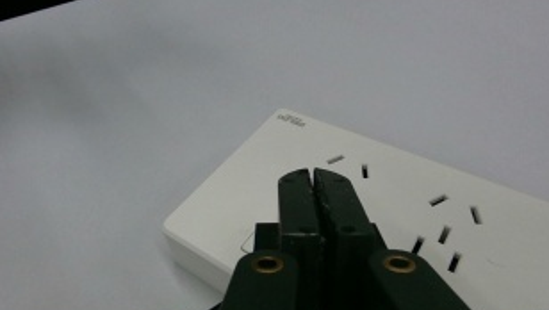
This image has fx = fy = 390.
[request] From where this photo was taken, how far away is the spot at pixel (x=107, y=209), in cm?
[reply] Approximately 19 cm.
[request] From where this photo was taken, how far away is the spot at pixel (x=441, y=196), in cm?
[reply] Approximately 15 cm.
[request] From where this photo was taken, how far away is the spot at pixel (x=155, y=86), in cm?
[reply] Approximately 26 cm.
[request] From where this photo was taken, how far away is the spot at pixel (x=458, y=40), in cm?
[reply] Approximately 27 cm.
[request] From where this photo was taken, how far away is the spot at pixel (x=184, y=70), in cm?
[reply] Approximately 27 cm.
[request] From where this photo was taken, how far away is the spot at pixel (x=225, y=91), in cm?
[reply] Approximately 25 cm.
